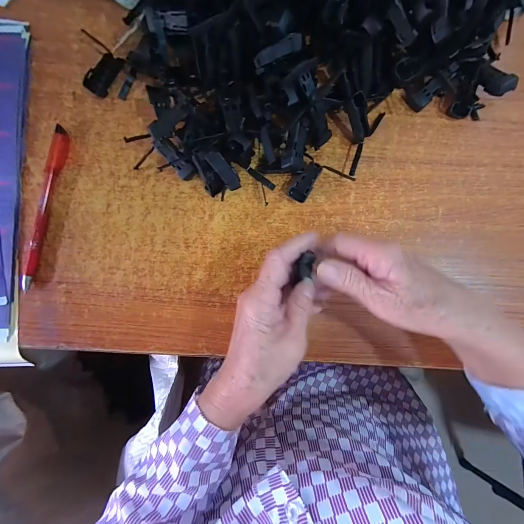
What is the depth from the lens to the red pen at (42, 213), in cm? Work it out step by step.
Edge pixels: (65, 129), (22, 289)
Actual size across the view ≈ 17.5 cm
Size in the image = sqrt((65 - 22)^2 + (289 - 129)^2) = 166 px
Focal length ≈ 270 px
Distance = focal length * actual size / size in the image = 270 * 17.5 / 166 = 28.5 cm
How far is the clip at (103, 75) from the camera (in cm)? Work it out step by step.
Edge pixels: (113, 55), (91, 93)
Actual size across the view ≈ 4.7 cm
Size in the image = sqrt((113 - 91)^2 + (93 - 55)^2) = 44 px
Distance = focal length * actual size / size in the image = 270 * 4.7 / 44 = 28.8 cm
